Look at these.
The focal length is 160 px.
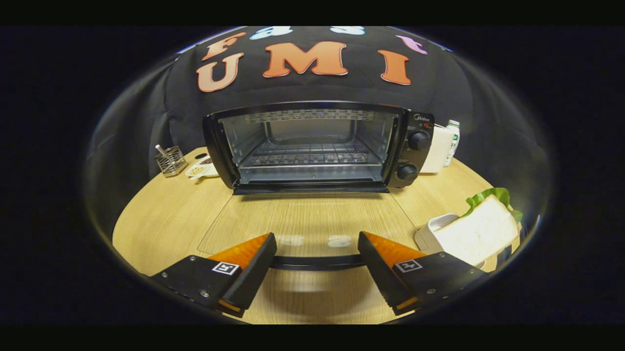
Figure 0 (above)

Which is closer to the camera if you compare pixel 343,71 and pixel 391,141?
That would be pixel 391,141.
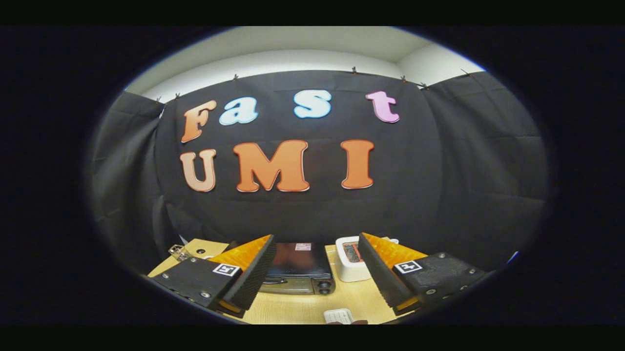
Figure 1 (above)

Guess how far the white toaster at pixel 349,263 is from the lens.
About 18.3 in from the camera.
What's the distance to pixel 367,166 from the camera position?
I'd say 31.6 in.
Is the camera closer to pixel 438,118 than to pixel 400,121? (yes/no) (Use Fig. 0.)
No
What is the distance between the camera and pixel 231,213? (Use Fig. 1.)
31.4 in or so.
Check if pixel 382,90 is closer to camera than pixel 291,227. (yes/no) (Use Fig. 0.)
No
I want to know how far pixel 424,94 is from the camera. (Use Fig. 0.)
Approximately 22.5 in.
